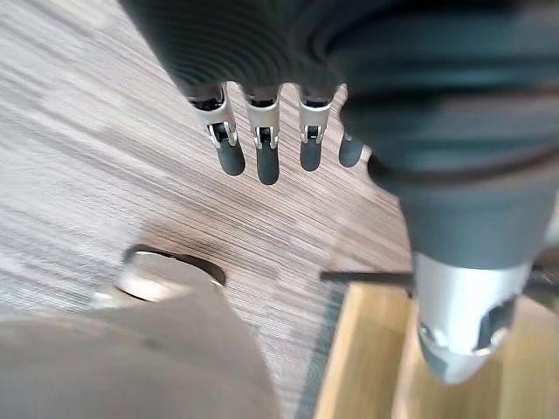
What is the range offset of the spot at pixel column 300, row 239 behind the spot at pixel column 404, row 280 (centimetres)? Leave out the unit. 20.7
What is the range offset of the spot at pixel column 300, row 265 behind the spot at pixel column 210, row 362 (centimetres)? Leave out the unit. 47.2
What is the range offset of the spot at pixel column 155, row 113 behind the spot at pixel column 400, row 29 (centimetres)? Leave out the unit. 48.6
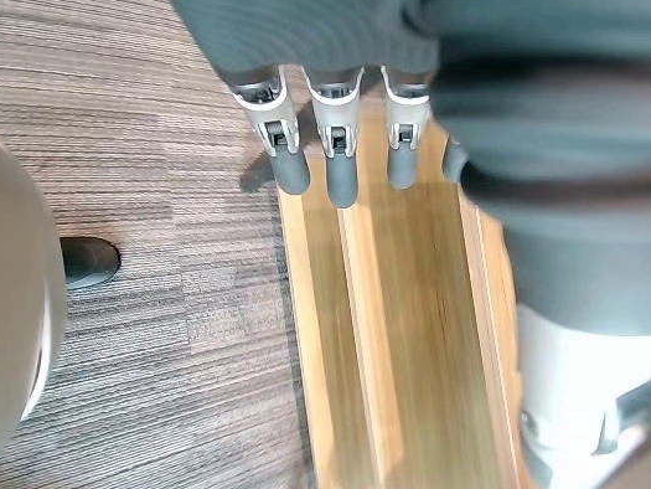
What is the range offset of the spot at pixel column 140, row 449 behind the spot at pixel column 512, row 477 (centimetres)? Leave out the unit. 30.1
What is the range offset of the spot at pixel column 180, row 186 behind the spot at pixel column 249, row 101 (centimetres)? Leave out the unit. 43.8
